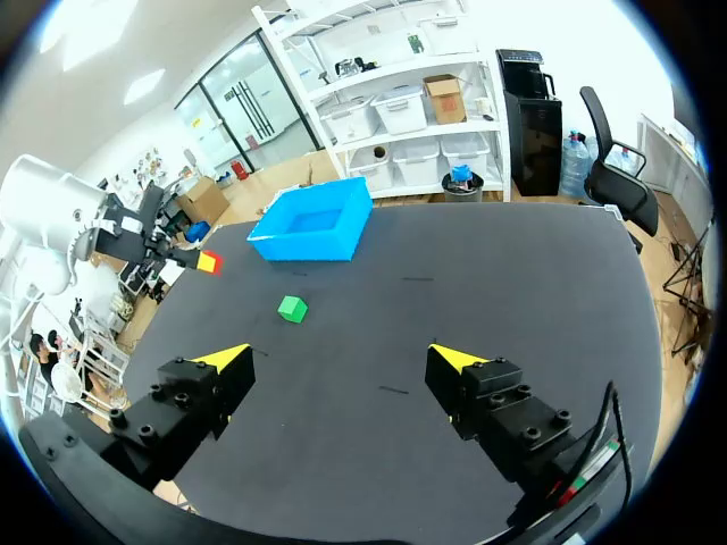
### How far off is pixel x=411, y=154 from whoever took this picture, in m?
about 1.406 metres

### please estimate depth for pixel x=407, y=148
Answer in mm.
about 1403 millimetres

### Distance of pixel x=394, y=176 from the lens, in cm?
about 157.2 centimetres

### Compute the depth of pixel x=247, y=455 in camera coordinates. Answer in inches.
about 9.1 inches

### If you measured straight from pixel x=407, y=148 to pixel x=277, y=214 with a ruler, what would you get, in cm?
about 120.3 centimetres

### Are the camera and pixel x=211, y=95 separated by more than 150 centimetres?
yes

